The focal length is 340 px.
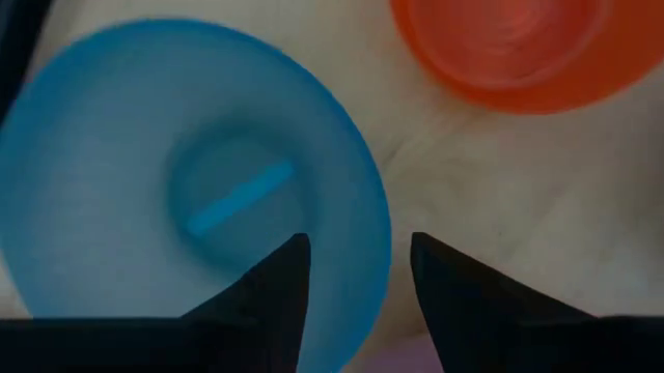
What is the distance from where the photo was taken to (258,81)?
17.6 centimetres

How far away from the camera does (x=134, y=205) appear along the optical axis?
198mm

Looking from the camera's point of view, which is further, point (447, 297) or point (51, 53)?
point (51, 53)

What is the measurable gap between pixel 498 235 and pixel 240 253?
0.152 meters

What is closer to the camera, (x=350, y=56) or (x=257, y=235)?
(x=350, y=56)

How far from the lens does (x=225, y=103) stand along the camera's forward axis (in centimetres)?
18.3

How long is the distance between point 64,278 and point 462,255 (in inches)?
8.11

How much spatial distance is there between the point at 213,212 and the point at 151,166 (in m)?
0.044

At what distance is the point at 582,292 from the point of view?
7.35 inches

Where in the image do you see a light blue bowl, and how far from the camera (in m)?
[187, 177], 0.202 m

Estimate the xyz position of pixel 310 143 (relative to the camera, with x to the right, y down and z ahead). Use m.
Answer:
(-0.013, -0.025, 0.184)

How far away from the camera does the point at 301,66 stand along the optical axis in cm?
17.6

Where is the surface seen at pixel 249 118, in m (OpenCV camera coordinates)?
(-0.047, -0.040, 0.187)

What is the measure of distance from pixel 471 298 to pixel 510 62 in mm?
142

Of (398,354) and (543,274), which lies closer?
(543,274)

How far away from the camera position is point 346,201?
0.184m

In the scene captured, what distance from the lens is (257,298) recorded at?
64 mm

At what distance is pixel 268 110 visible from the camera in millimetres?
183
